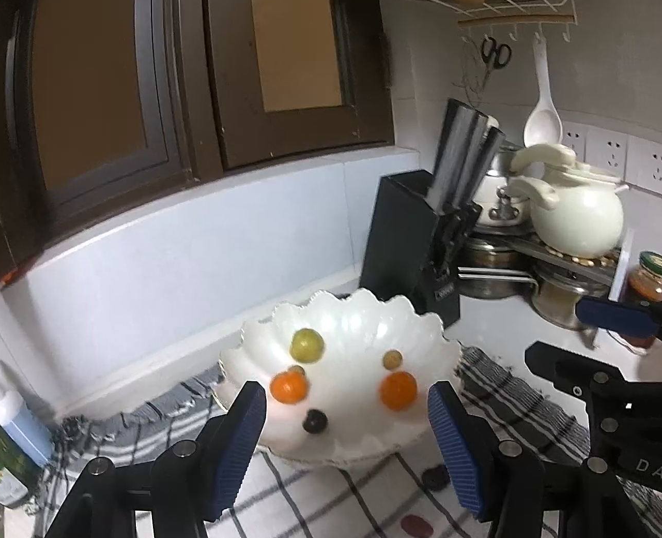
closest between the point at column 416, row 448 and the point at column 612, row 333: The point at column 416, row 448.
the point at column 251, row 185 observed depth: 43 centimetres.
the point at column 343, row 164 depth value: 50 centimetres.
the point at column 390, row 357 distance from viewpoint: 39 centimetres.
the point at column 263, row 249 camera depth: 47 centimetres.
the point at column 239, row 174 depth (from camera): 46 centimetres.
true distance the point at column 343, row 164 to the point at column 251, row 185: 16 centimetres.
point-to-point distance the point at column 612, row 333–the point at column 263, row 249: 60 centimetres.
